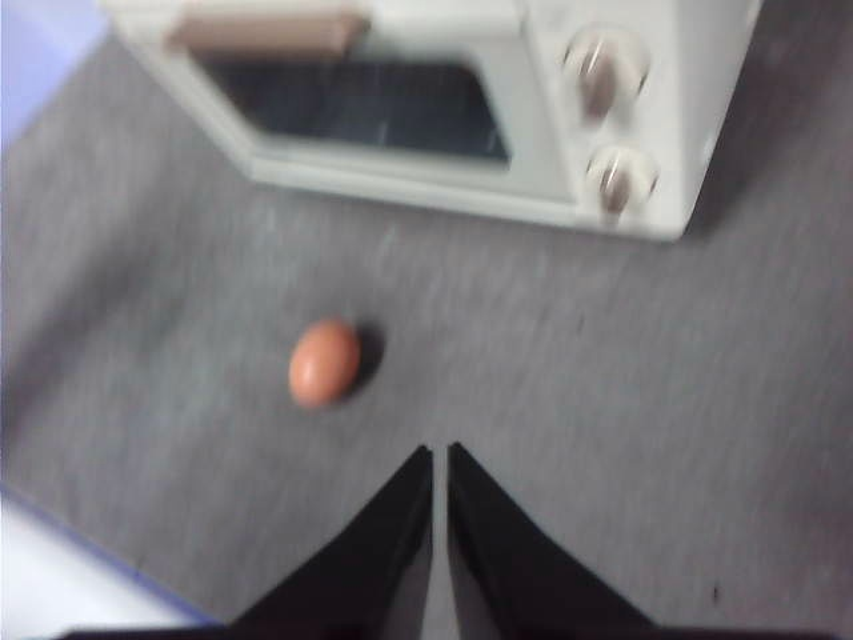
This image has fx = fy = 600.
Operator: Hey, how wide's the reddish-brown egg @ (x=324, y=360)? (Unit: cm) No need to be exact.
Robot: about 4cm
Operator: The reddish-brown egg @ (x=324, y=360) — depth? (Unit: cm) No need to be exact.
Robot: about 38cm
